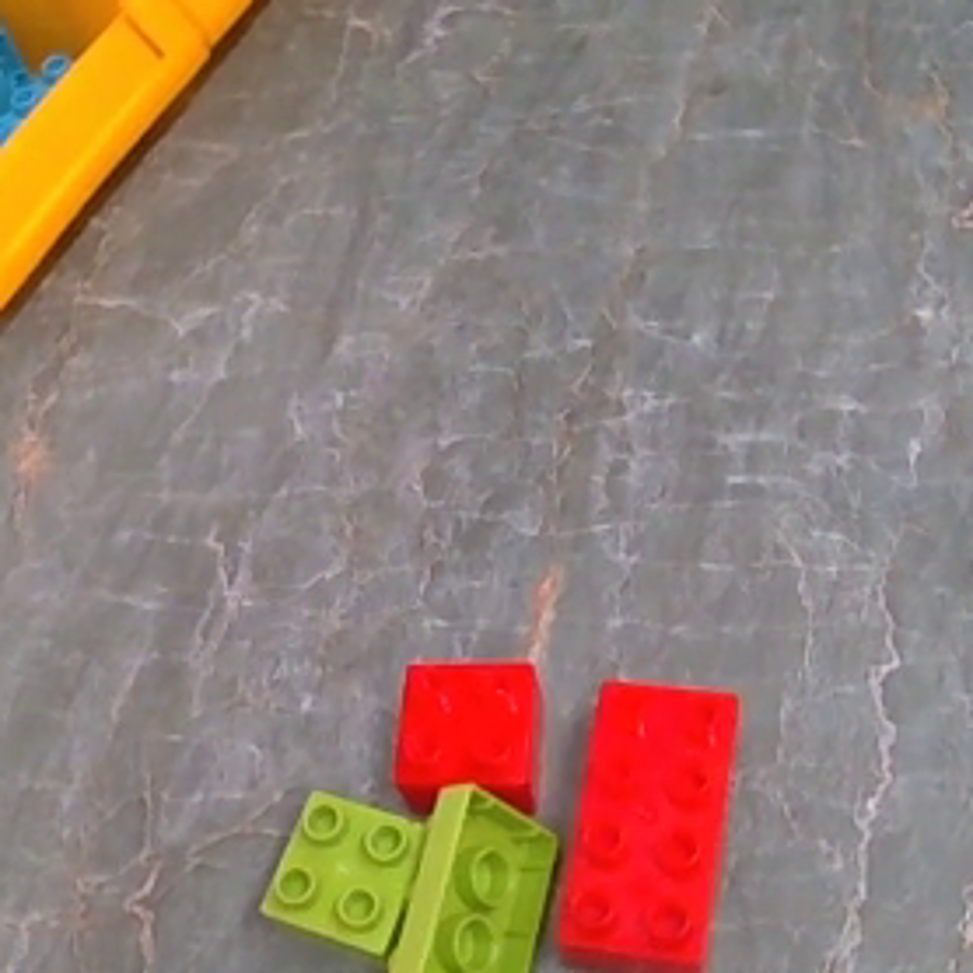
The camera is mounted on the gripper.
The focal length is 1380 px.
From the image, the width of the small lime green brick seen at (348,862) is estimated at 3.0 cm.
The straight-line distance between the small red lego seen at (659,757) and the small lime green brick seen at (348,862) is 7.4 cm.
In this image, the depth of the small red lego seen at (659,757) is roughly 30.8 cm.
